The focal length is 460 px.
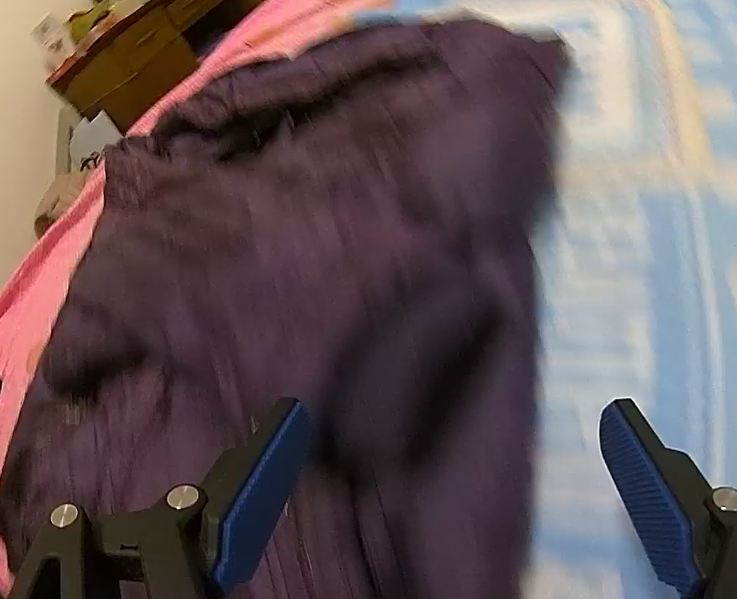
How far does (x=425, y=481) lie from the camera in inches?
6.04

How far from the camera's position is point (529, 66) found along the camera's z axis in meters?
0.27

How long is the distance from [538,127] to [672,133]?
3.47 inches

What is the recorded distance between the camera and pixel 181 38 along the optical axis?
1.54 m

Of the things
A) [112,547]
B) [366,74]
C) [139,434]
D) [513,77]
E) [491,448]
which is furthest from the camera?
[366,74]

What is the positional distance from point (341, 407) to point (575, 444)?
0.316 feet

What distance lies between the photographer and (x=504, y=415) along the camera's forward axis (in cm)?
16.1

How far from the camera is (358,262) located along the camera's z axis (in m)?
0.23

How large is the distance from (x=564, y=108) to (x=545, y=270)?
0.449ft

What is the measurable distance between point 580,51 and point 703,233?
21.1 cm

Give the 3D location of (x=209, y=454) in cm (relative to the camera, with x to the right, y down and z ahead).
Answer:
(-8.0, 7.4, 20.4)

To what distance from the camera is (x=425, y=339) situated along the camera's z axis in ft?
0.61

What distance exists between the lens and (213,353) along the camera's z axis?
241mm

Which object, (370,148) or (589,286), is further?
(370,148)

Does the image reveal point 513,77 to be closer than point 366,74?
Yes

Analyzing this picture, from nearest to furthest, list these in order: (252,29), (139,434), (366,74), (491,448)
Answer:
(491,448) → (139,434) → (366,74) → (252,29)

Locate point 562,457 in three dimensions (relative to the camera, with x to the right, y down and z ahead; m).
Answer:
(0.073, 0.063, 0.159)

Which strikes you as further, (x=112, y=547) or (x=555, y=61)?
(x=555, y=61)

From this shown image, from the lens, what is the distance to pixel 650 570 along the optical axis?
0.12 m

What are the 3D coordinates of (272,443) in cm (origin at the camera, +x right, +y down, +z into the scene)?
(-2.2, 3.1, 9.5)

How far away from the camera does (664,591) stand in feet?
0.36

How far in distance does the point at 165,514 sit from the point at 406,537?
0.10 metres

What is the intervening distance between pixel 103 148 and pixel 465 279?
2.01m
